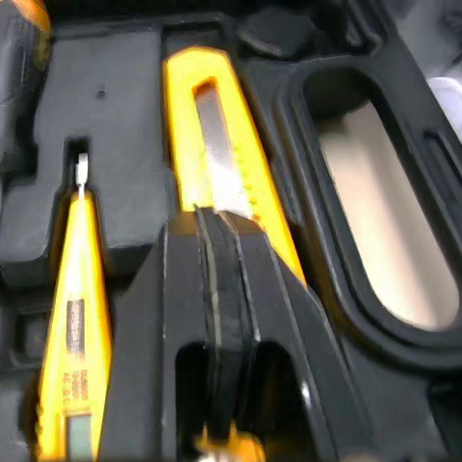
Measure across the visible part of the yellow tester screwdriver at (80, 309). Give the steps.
Real size ≈ 1.4 cm
Opposite edges: (53, 306), (108, 313)
Size in pixels = √((108 - 53)² + (313 - 306)²) = 55 px
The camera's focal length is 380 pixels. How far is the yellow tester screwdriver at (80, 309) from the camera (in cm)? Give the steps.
Depth = focal length · real size / size in pixels = 380 · 1.4 / 55 = 9.7 cm
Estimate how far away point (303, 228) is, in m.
0.110
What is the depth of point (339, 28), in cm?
15.8
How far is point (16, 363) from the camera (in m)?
0.096
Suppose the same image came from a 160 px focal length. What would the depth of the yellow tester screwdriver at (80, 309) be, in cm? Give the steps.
Depth = focal length · real size / size in pixels = 160 · 1.4 / 55 = 4.1 cm
